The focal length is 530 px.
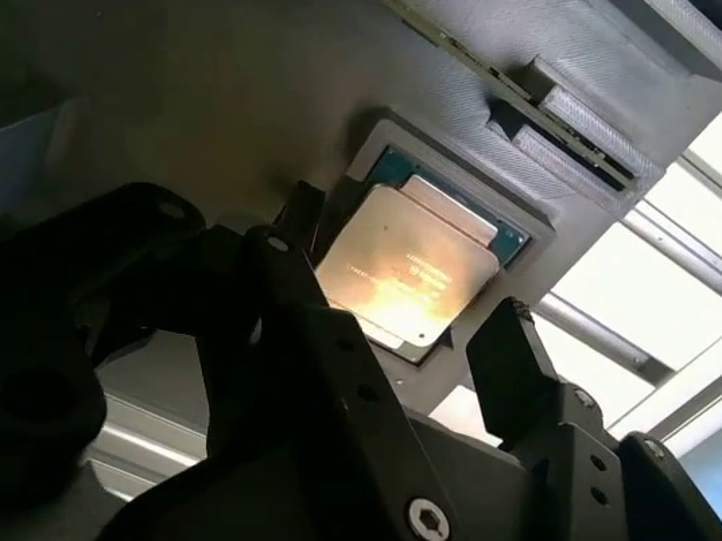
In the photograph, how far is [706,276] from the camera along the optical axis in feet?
0.56

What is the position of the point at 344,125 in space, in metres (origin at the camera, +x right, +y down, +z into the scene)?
(-0.004, -0.038, 0.142)

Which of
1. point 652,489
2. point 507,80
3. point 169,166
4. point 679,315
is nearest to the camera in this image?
point 652,489

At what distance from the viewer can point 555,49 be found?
0.426ft

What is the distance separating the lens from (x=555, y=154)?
4.73 inches

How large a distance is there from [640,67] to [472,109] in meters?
0.04

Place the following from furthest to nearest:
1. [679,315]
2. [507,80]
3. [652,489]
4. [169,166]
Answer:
1. [679,315]
2. [169,166]
3. [507,80]
4. [652,489]

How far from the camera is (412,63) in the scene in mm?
133

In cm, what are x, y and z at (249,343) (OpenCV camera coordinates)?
(-2.1, 1.4, 10.2)

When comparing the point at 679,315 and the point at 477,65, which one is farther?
the point at 679,315

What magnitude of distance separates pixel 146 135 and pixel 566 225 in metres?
0.12

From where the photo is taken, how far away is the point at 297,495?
0.07 meters

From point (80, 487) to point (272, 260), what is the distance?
0.184 feet

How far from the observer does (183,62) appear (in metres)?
0.14

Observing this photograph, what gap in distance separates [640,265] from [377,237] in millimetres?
90

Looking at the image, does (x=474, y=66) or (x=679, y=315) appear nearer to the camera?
(x=474, y=66)

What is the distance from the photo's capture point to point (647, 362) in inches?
7.41

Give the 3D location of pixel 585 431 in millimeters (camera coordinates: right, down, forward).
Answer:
(46, 33, 105)

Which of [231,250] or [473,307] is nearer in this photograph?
[231,250]

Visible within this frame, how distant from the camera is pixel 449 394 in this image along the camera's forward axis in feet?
0.64

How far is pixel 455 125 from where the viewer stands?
0.461 ft

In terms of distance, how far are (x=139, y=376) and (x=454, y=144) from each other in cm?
13.2

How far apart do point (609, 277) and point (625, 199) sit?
0.173ft
